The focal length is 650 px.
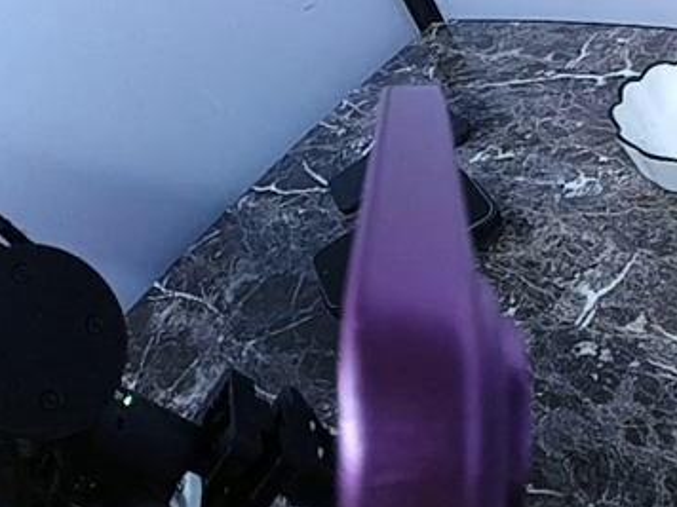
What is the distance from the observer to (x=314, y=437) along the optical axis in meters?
0.25

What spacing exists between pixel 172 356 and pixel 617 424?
0.42m

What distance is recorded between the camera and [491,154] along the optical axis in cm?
57.3

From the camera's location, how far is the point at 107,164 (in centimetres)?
71.8

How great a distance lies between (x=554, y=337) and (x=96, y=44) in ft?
1.89

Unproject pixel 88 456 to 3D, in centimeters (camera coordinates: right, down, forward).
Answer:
(-9.7, 7.5, 22.9)

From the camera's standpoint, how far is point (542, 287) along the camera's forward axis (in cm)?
43.3

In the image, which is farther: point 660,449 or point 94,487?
point 660,449

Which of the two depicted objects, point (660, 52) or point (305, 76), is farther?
point (305, 76)

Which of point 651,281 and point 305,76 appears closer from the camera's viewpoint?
point 651,281

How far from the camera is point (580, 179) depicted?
1.609 ft

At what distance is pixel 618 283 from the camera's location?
40.1 centimetres

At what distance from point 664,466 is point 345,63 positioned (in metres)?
0.70

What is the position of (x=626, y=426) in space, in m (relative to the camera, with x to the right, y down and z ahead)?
(0.160, 0.095, 0.329)

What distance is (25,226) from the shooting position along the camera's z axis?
2.228 ft

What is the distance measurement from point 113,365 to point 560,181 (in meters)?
0.41

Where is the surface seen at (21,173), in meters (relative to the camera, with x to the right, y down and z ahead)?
(-0.351, -0.092, 0.664)

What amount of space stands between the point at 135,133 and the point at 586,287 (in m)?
0.54

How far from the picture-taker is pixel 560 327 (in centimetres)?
40.2

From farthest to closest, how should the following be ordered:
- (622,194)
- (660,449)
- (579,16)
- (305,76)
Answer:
(305,76) → (579,16) → (622,194) → (660,449)

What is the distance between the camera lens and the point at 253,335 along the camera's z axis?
1.853 feet

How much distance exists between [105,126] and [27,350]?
592 millimetres

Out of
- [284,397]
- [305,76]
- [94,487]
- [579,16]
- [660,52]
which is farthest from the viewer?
[305,76]
